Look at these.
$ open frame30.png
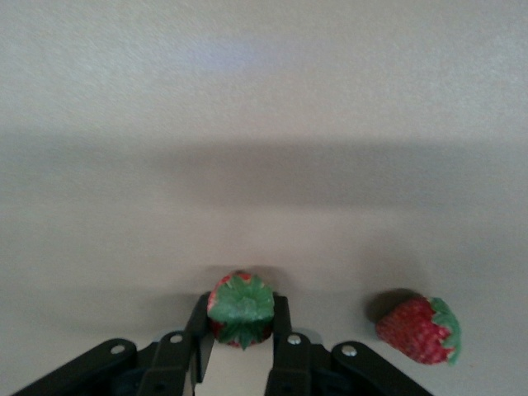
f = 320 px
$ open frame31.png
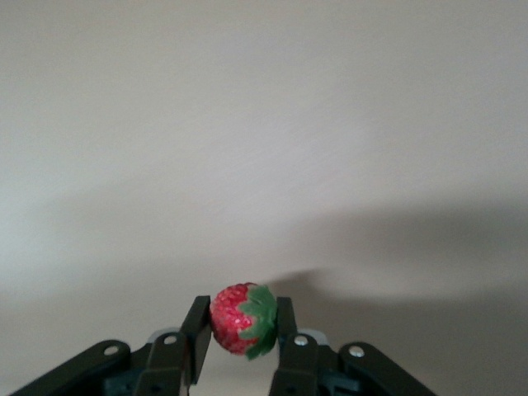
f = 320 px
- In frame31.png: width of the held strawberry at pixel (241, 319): 27 millimeters.
